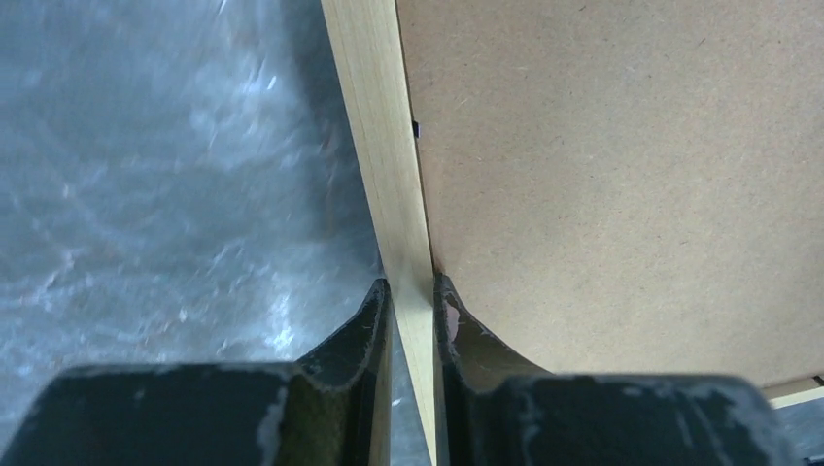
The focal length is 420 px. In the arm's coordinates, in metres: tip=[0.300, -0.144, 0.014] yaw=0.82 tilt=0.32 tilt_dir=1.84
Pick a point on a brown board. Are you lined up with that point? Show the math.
Brown board: pixel (619, 116)
Where the gripper would land: (412, 284)
Error right in the picture ≈ 0.066 m
Error up in the picture ≈ 0.056 m
Picture right, in the arm's axes = (cos(yaw), sin(yaw)) = (cos(0.82), sin(0.82)) = (0.682, 0.731)
Picture up, in the arm's axes = (-sin(yaw), cos(yaw)) = (-0.731, 0.682)
Move = error right × picture right + error up × picture up = 0.066 × (0.682, 0.731) + 0.056 × (-0.731, 0.682) = (0.004, 0.086) m
Target = tip + move = (0.300, -0.144) + (0.004, 0.086) = (0.304, -0.058) m
Length of the move = √(0.004² + 0.086²) = 0.086 m
Lined up (within 0.02 m)? 0.086 ≥ 0.02, so no
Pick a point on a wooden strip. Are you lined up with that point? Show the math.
Wooden strip: pixel (361, 21)
Where the gripper would land: (412, 284)
Error right in the picture ≈ -0.011 m
Error up in the picture ≈ 0.085 m
Picture right, in the arm's axes = (cos(yaw), sin(yaw)) = (cos(0.82), sin(0.82)) = (0.682, 0.731)
Picture up, in the arm's axes = (-sin(yaw), cos(yaw)) = (-0.731, 0.682)
Move = error right × picture right + error up × picture up = -0.011 × (0.682, 0.731) + 0.085 × (-0.731, 0.682) = (-0.070, 0.050) m
Target = tip + move = (0.300, -0.144) + (-0.070, 0.050) = (0.230, -0.094) m
Length of the move = √((-0.070)² + 0.050²) = 0.086 m
Lined up (within 0.02 m)? 0.086 ≥ 0.02, so no
